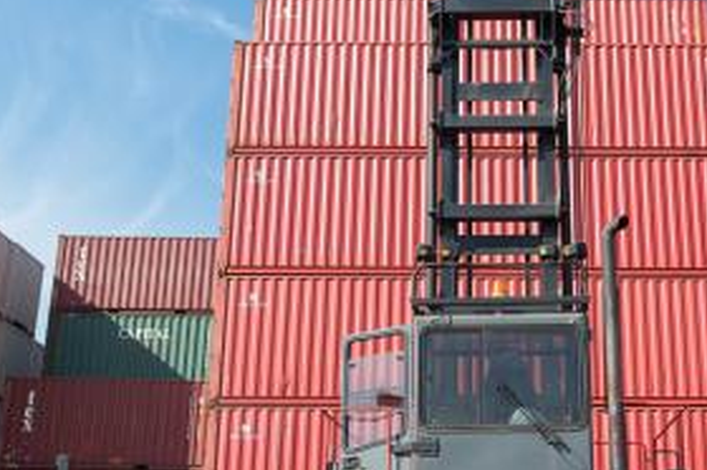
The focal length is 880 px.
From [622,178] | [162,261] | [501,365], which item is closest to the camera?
[501,365]

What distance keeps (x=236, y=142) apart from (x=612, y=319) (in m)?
14.9

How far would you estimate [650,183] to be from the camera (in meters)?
18.2

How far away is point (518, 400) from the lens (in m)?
6.53

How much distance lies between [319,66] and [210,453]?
8.94 meters

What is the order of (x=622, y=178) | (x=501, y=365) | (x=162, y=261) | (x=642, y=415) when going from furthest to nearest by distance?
(x=162, y=261), (x=622, y=178), (x=642, y=415), (x=501, y=365)

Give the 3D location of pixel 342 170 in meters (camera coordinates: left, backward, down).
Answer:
(0.17, -19.18, -1.33)

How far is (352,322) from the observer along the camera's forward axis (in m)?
17.5

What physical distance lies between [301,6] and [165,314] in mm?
12057

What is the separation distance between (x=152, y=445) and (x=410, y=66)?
13.6 metres

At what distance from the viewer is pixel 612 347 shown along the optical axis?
5.59 m

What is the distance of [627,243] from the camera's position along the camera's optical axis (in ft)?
57.6

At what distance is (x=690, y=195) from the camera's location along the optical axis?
58.7 feet

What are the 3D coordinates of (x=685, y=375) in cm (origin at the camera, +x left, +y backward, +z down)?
(-635, -1600, 264)

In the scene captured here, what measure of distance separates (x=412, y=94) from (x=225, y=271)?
573 cm

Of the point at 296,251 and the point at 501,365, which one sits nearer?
the point at 501,365

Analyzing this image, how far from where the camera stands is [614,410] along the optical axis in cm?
546

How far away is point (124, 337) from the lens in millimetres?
29320

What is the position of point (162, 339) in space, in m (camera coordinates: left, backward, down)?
(5.99, -29.19, 3.42)

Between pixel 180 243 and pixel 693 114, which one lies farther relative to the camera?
pixel 180 243

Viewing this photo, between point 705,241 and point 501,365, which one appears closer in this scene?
point 501,365

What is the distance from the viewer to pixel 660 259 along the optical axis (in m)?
17.3

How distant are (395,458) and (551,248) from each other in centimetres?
253
